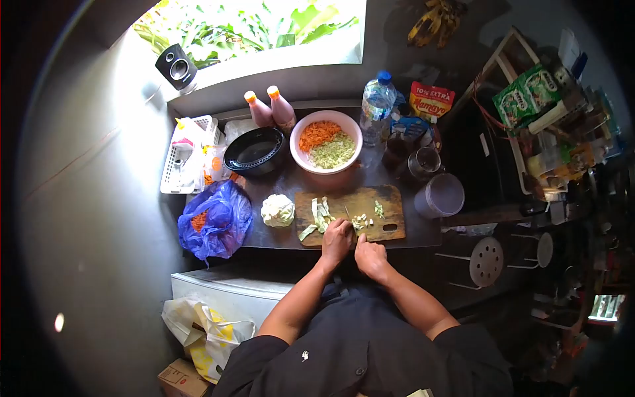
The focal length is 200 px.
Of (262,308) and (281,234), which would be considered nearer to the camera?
(262,308)

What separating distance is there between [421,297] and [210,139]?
2.655 feet

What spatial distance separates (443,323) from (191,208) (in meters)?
0.798

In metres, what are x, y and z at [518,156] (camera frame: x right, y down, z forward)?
(0.558, -0.133, 0.391)

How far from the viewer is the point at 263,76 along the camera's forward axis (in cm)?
54.7

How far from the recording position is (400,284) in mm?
416

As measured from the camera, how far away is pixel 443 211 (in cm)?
50.8

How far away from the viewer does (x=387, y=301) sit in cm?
44.3

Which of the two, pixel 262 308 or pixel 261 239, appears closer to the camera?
pixel 262 308

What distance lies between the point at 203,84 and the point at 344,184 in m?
0.643

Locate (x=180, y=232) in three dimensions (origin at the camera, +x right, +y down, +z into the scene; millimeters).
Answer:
(-506, 107, 547)

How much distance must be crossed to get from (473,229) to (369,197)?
32.38 inches

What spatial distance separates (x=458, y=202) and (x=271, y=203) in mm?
565

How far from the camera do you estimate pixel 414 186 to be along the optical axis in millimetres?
704

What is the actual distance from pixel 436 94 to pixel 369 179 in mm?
363

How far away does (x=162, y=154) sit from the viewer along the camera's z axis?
0.558m

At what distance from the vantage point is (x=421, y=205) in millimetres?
634

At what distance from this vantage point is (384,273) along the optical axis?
456mm

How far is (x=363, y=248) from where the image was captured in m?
0.544

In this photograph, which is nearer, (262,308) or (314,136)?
(262,308)

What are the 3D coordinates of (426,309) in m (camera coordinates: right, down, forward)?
(0.211, 0.237, 0.363)
